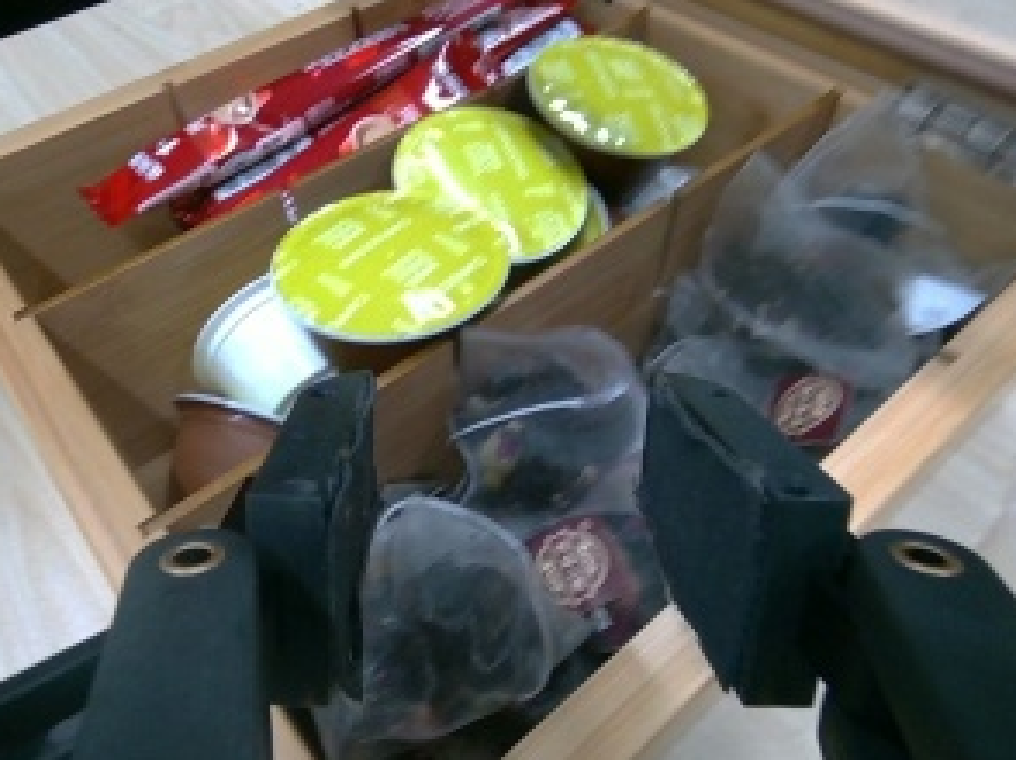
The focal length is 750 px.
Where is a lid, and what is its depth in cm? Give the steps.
Location: (392, 264)
Endpoints: (274, 266), (509, 266)
Span in pixels = 509 - 274 = 235 px
Actual span ≈ 5.2 cm
Depth = focal length * actual span / span in pixels = 750 * 5.2 / 235 = 16.6 cm
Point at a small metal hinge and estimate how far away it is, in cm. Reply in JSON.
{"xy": [976, 136], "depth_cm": 18.6}
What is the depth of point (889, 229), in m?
0.185
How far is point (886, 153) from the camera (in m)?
0.186
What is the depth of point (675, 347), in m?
0.193
